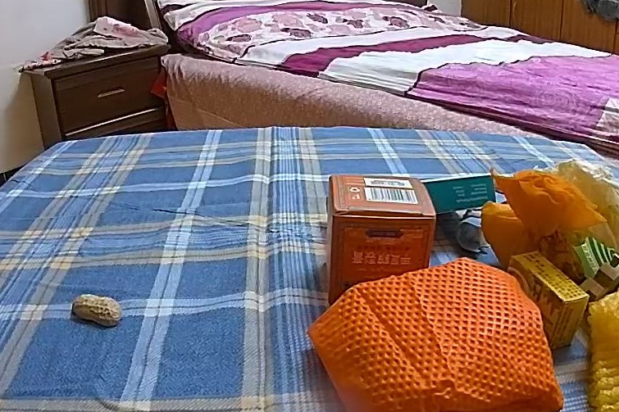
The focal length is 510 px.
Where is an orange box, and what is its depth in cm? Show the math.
Position in the image: (381, 216)
Opposite edges: (327, 239), (432, 239)
Apparent size = 432 − 327 = 105 px
Physical size ≈ 4.5 cm
Depth = focal length × physical size ÷ apparent size = 510 × 4.5 ÷ 105 = 21.9 cm
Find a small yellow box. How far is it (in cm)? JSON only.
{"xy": [554, 294], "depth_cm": 19.3}
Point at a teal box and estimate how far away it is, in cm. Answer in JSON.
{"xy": [468, 190], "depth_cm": 27.2}
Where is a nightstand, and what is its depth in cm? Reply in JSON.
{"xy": [103, 94], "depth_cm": 154.7}
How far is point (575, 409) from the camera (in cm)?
17.1
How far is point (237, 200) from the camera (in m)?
0.335
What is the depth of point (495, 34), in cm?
199.5
